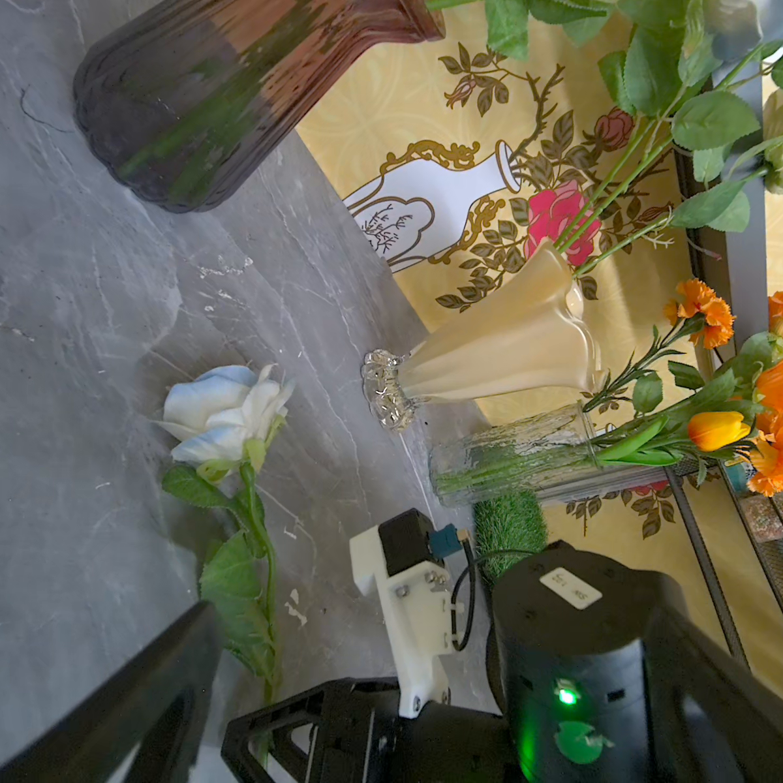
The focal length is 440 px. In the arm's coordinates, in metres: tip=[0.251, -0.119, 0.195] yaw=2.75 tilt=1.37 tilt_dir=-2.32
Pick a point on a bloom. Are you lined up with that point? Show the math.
Bloom: at (224, 412)
Spot straight below the gripper: (1, 689)
Error right in the image ≈ 0.022 m
Error up in the image ≈ 0.118 m
Image right, in the arm's axes = (cos(yaw), sin(yaw)) = (cos(2.75), sin(2.75)) = (-0.924, 0.382)
Image up, in the arm's axes = (-sin(yaw), cos(yaw)) = (-0.382, -0.924)
Move = error right × image right + error up × image up = 0.022 × (-0.924, 0.382) + 0.118 × (-0.382, -0.924) = (-0.065, -0.101) m
New position = tip + move = (0.251, -0.119) + (-0.065, -0.101) = (0.186, -0.220) m
Distance to move = √((-0.065)² + (-0.101)²) = 0.120 m
Lined up (within 0.02 m)? 0.120 ≥ 0.02, so no
